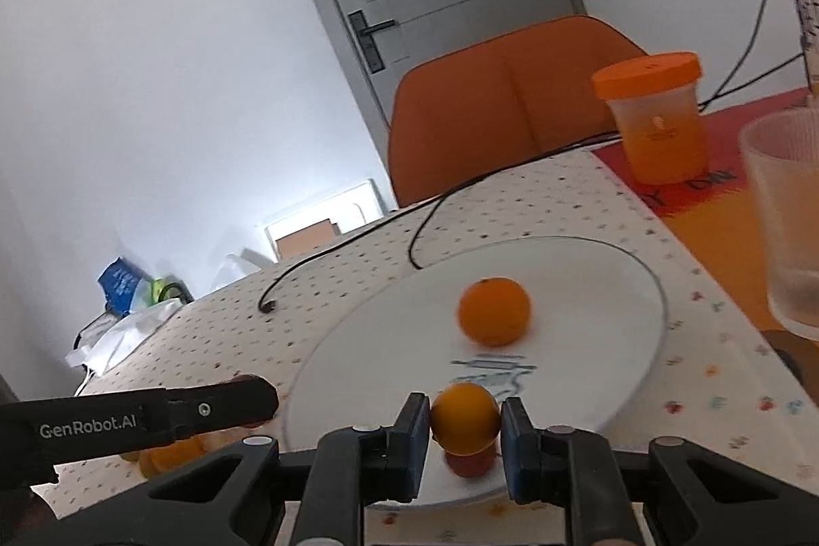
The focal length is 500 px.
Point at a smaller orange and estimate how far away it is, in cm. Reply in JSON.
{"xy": [493, 307], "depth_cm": 28.1}
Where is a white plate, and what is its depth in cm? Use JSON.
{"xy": [590, 344], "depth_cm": 25.5}
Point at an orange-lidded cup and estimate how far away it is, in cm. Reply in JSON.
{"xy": [650, 94], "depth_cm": 37.8}
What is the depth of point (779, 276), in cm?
21.4
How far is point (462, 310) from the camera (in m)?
0.29
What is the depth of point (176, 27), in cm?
144.9
